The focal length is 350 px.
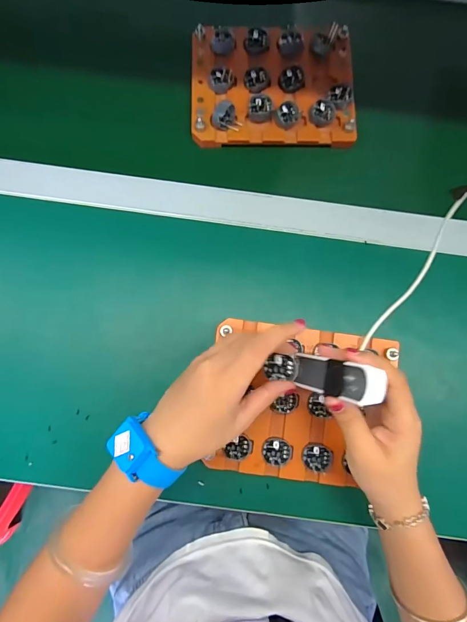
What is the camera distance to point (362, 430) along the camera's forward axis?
0.265 m

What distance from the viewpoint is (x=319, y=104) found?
40.4 centimetres

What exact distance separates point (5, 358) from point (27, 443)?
9.1 centimetres

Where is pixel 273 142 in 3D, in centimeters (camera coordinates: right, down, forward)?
(4.7, -19.6, 41.2)

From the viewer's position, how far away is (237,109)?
1.365ft

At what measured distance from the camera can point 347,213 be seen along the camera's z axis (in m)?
0.411

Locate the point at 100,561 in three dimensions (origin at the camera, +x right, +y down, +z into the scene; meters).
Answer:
(-0.100, 0.188, 0.266)

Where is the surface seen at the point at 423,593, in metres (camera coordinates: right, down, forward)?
(0.150, 0.223, 0.280)

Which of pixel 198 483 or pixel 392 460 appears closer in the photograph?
pixel 392 460

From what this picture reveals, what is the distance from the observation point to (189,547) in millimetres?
397

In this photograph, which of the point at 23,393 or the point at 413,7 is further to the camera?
the point at 413,7

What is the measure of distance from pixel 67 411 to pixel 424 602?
0.358 metres

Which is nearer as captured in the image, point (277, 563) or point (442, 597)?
point (442, 597)

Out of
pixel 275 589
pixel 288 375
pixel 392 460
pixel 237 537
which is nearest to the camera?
pixel 392 460

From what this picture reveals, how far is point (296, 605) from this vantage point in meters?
0.332

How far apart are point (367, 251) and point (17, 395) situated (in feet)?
1.327

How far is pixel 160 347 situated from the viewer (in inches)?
15.04

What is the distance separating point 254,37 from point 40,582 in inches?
22.38

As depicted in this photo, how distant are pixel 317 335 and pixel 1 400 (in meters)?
0.336

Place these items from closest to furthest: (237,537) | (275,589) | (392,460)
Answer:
(392,460)
(275,589)
(237,537)

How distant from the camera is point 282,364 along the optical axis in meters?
0.305

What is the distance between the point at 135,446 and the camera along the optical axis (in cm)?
25.4

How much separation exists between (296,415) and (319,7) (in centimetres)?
115.0
